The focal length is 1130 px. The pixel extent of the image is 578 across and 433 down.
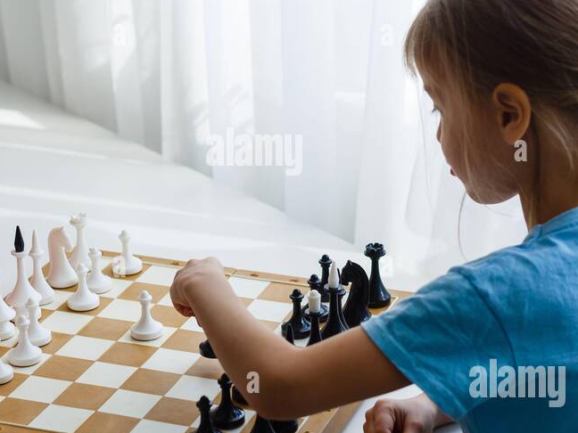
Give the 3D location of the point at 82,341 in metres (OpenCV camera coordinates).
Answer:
(-0.23, 0.14, 1.26)

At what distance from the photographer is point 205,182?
1920 mm

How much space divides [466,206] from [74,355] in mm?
554

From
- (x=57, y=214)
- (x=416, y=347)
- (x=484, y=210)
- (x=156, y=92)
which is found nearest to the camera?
(x=416, y=347)

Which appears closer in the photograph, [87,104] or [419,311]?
[419,311]

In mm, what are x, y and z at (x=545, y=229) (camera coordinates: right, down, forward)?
(227, 11, 1007)

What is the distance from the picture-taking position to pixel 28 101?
2.40 meters

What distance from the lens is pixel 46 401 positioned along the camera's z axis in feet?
3.72

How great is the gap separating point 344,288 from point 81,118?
1.12 meters

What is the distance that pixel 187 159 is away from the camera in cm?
207

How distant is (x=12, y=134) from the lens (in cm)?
216

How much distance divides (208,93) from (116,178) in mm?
218

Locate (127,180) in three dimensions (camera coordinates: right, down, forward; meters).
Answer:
(-0.28, -0.06, 1.91)

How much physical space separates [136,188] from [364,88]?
1.39ft

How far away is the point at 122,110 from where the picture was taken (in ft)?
7.35

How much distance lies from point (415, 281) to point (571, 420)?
561 mm

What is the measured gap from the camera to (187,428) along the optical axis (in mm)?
1083

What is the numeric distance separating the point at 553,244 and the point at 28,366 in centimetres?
57

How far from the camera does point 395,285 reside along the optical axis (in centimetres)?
148

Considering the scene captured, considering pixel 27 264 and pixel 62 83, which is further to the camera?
pixel 62 83

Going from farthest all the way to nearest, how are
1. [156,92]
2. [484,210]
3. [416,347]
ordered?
[156,92], [484,210], [416,347]

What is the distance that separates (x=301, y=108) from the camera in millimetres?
1770
